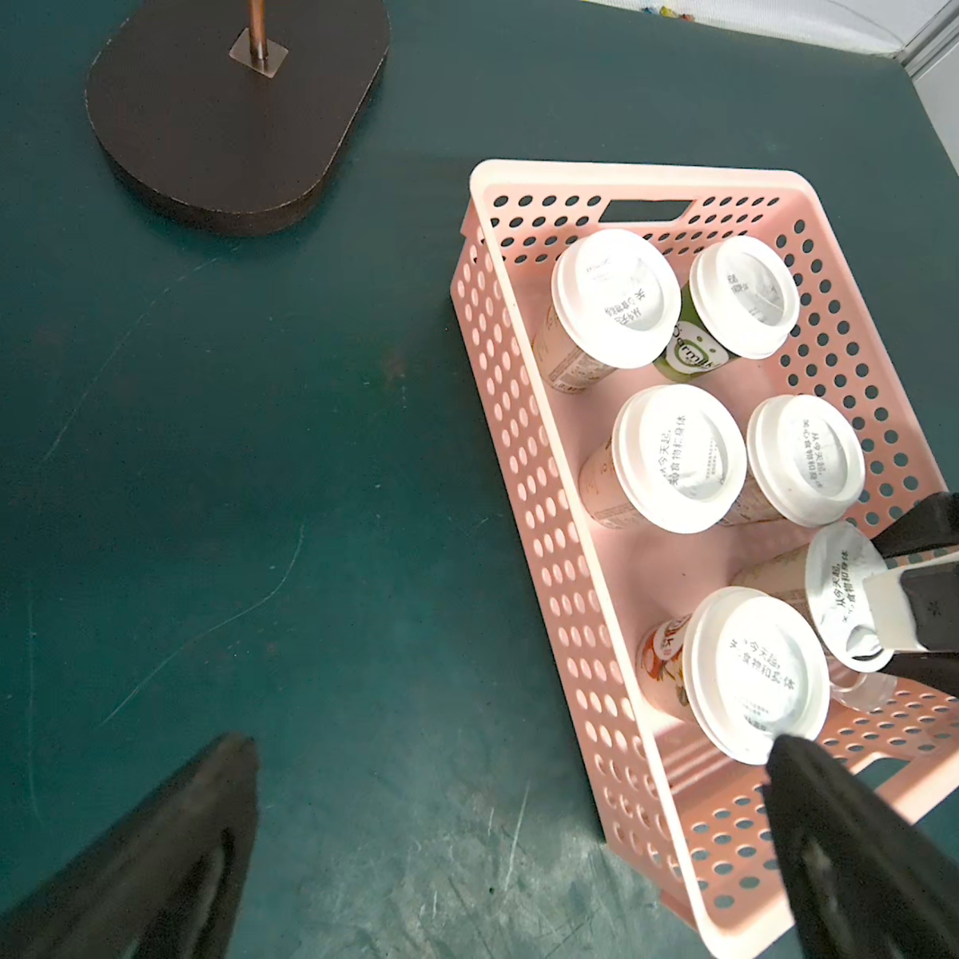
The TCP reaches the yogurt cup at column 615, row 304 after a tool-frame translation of 5.3 cm right, 3.1 cm up and 22.5 cm forward.
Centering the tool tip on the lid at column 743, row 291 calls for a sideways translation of 13.6 cm right.
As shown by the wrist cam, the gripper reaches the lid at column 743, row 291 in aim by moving up.
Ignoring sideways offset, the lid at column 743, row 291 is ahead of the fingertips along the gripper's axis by 26.4 cm.
